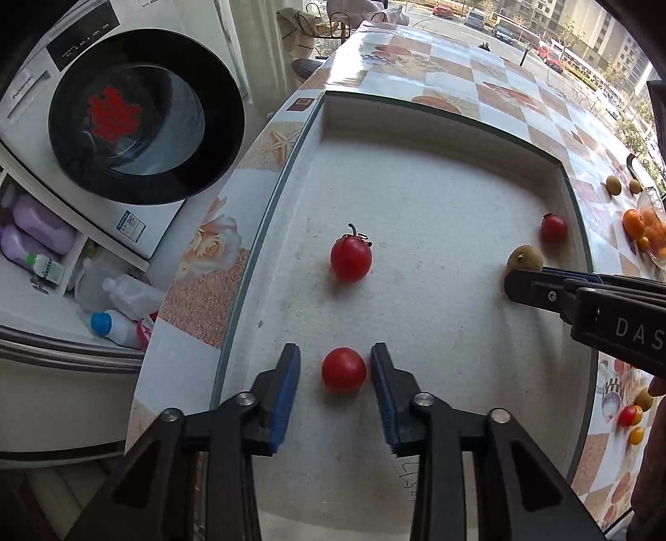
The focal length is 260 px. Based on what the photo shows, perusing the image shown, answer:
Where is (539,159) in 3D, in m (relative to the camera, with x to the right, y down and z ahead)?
(0.170, -0.105, 0.145)

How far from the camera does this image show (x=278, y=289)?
143mm

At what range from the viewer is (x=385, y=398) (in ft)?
0.264

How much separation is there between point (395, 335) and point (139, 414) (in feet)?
0.586

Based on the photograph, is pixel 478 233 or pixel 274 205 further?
pixel 478 233

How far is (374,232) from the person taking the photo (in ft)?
0.495

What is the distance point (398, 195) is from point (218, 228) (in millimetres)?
124

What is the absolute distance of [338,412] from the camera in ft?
0.395

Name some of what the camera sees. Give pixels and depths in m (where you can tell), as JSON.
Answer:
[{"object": "shallow white tray", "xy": [416, 137], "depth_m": 0.174}, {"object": "brown round fruit", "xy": [523, 259], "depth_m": 0.120}, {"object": "red cherry tomato", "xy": [344, 369], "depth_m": 0.109}, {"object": "washing machine", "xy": [125, 125]}]

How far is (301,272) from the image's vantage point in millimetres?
145

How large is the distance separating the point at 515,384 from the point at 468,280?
73 millimetres

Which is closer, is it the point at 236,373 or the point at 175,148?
the point at 236,373

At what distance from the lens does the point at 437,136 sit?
0.168m

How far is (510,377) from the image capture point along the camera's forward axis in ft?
0.397

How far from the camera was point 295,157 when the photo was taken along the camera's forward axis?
0.460 feet

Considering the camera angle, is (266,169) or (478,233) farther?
(266,169)

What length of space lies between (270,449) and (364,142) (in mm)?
198

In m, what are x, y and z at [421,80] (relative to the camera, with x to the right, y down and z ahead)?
(0.101, -0.238, 0.217)
